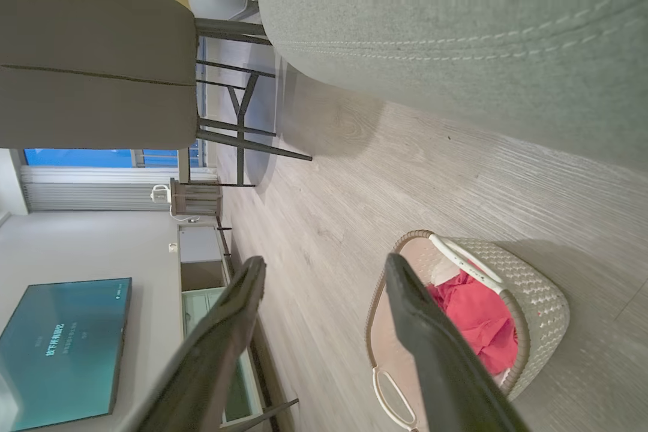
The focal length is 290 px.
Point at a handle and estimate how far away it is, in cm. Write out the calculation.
Position in the image: (481, 272)
Edge pixels: (429, 236), (500, 285)
Apparent size = √((500 − 429)² + (285 − 236)²) = 86 px
Real size ≈ 9.8 cm
Distance from the camera = focal length × real size / apparent size = 290 × 9.8 / 86 = 33.0 cm
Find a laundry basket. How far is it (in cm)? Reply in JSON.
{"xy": [417, 248], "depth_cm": 45.2}
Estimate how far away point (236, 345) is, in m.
0.080
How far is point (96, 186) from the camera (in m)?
3.082
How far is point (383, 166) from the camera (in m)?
0.698
